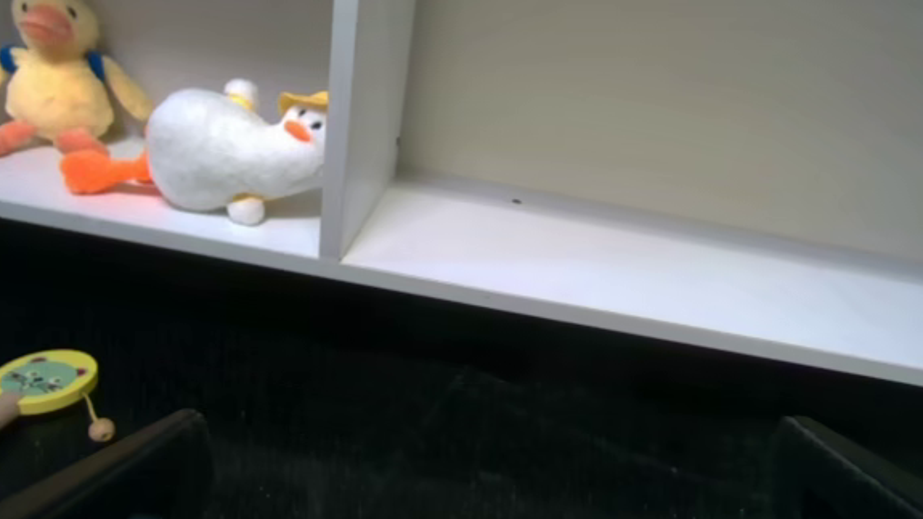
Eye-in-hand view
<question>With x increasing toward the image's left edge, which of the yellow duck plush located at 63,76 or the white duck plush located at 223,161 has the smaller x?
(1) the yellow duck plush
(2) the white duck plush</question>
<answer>2</answer>
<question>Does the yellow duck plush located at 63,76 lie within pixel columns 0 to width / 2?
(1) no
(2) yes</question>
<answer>2</answer>
